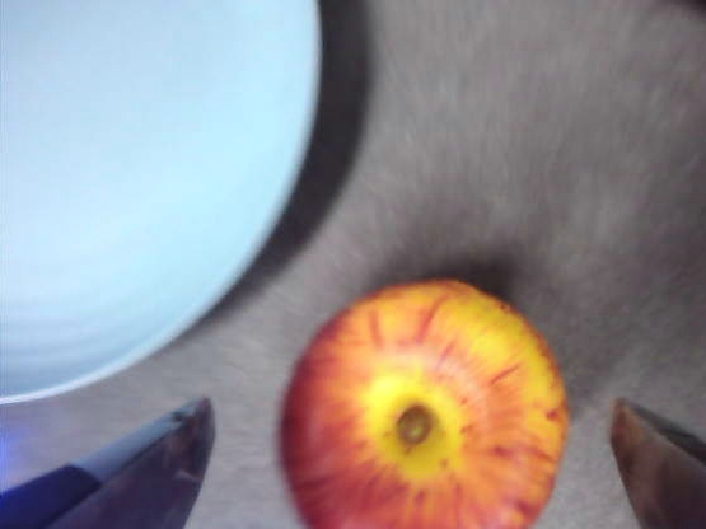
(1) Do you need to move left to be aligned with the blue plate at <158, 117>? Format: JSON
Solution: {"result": true}
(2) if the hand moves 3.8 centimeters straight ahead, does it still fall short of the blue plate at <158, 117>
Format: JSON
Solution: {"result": true}
